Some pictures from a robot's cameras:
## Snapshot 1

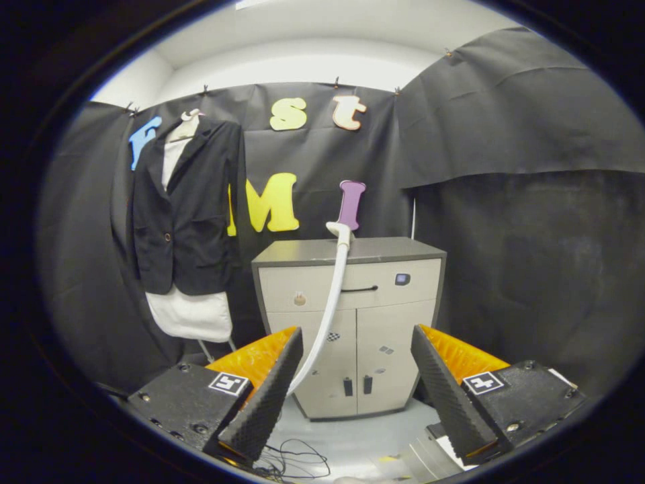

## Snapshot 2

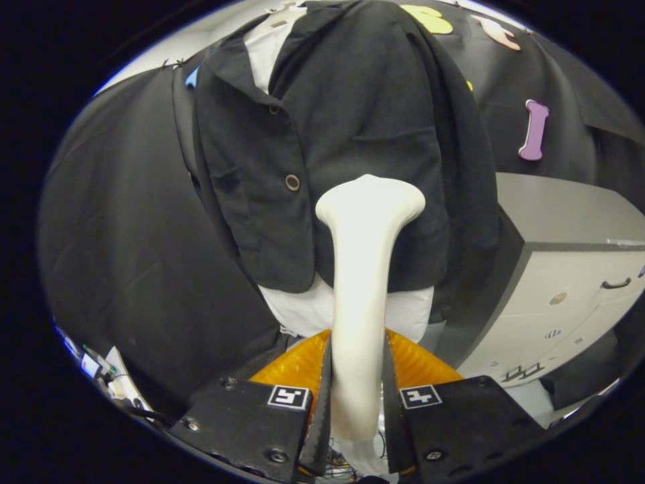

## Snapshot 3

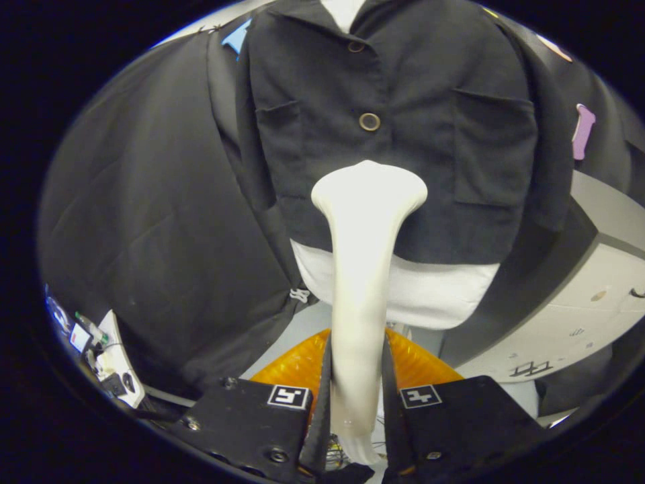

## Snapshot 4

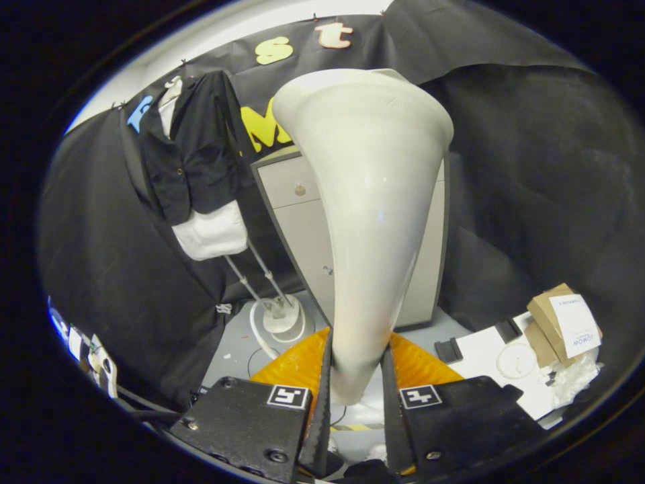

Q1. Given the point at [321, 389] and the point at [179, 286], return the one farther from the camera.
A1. point at [179, 286]

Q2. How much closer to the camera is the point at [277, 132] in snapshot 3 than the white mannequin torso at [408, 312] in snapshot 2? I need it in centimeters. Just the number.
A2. 14.1

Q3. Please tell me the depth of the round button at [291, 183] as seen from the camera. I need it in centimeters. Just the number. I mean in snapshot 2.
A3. 27.3

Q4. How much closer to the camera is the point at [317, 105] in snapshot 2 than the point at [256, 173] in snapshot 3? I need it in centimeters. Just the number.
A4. 4.3

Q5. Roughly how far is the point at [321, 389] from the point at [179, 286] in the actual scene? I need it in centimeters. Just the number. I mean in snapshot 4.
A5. 91.8

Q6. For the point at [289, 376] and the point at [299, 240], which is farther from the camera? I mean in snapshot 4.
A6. point at [299, 240]

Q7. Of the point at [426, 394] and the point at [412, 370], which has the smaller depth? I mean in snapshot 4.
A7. point at [426, 394]

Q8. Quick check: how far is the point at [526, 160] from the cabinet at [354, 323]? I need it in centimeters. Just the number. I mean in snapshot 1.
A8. 70.7

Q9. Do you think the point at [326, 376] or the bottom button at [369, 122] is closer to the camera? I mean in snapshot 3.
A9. point at [326, 376]

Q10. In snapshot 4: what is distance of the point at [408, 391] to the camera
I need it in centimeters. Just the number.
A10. 5.8

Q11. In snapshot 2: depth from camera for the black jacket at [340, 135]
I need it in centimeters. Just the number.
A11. 22.5

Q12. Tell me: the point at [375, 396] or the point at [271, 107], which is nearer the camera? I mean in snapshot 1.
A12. point at [375, 396]

